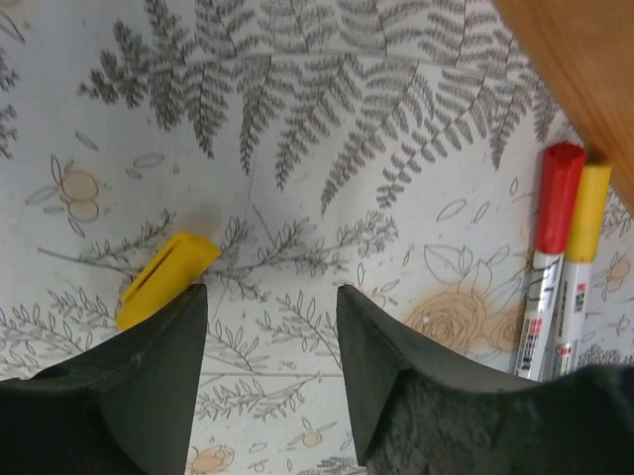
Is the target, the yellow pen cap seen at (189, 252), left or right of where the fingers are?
Left
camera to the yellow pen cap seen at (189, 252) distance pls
Approx. 138mm
